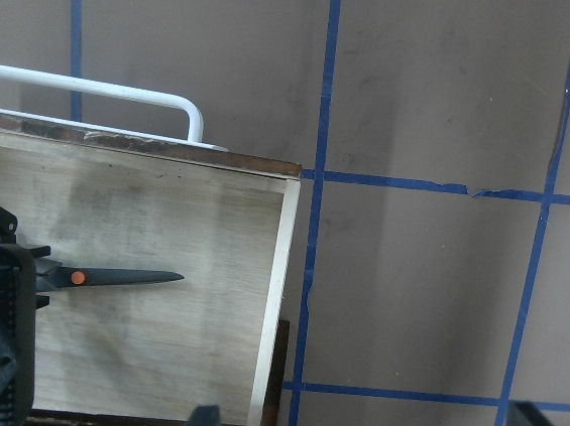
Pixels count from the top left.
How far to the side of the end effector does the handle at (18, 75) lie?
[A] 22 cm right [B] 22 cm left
[B]
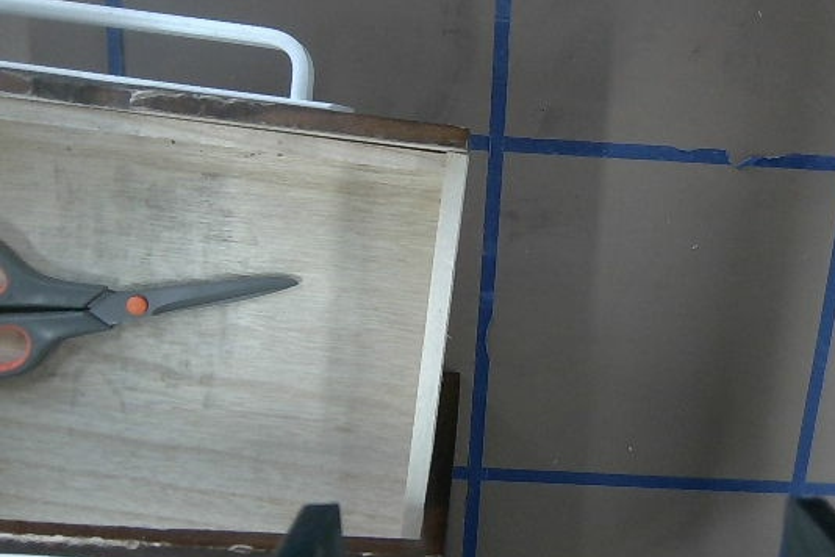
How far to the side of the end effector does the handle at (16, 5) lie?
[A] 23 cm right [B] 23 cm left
[B]
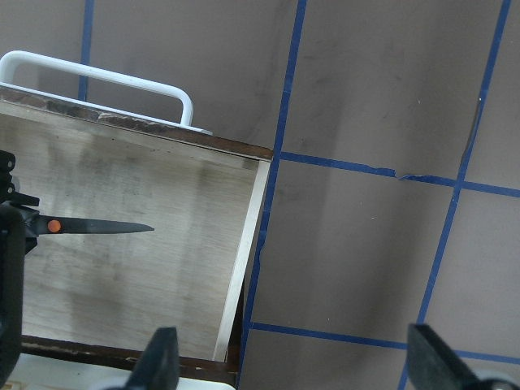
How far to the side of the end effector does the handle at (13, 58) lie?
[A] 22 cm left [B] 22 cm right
[A]
